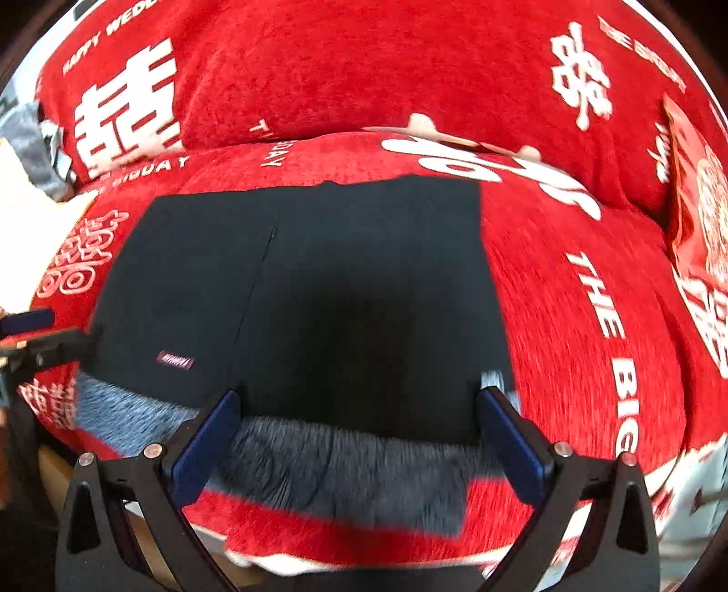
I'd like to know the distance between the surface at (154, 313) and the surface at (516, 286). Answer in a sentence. The distance is about 10.4 in.
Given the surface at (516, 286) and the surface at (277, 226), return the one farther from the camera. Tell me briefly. the surface at (516, 286)
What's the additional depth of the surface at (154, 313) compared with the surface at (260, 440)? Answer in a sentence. My estimate is 1.1 in.
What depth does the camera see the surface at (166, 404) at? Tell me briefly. Roughly 4.1 in from the viewpoint.
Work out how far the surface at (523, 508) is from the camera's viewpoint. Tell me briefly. Around 4.9 in.
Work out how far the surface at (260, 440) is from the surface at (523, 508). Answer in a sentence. My estimate is 6.6 in.
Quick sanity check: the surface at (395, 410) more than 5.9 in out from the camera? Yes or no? no
